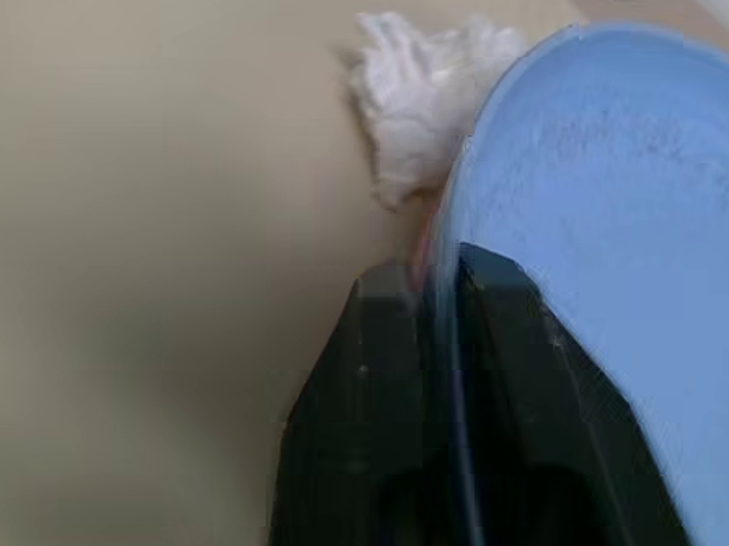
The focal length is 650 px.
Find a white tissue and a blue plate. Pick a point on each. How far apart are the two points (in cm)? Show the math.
White tissue: at (423, 85), depth ≈ 18.3 cm
Blue plate: at (698, 232), depth ≈ 16.8 cm
Offset across the image ≈ 8.2 cm
Depth offset = 18.3 - 16.8 = 1.5 cm
Distance = sqrt(offset across the image^2 + depth offset^2) = sqrt(8.2^2 + 1.5^2) = 8.3 cm
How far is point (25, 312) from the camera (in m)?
0.13
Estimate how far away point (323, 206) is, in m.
0.18
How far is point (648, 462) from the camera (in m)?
0.06
